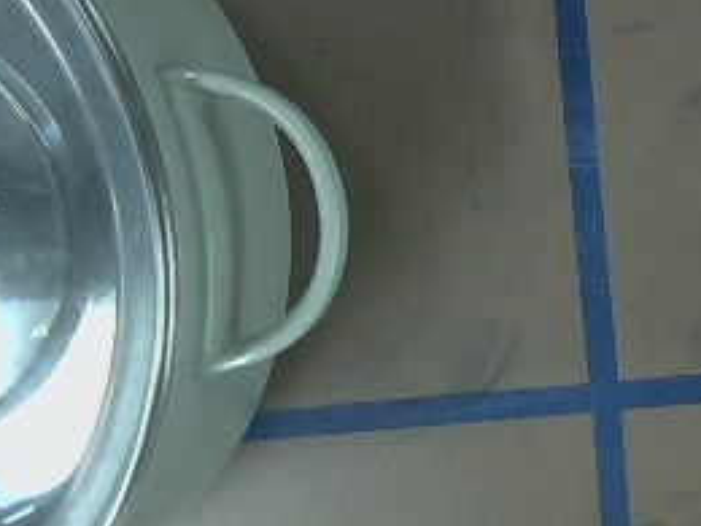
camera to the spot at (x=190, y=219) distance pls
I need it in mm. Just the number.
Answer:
296
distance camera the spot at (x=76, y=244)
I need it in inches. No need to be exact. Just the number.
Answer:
15
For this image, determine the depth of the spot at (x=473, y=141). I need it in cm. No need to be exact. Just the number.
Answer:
40
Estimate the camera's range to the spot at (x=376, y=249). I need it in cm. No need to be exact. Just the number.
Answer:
41
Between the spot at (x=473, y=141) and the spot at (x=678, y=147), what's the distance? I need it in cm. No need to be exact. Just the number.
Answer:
7
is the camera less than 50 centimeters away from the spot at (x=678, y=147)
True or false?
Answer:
true
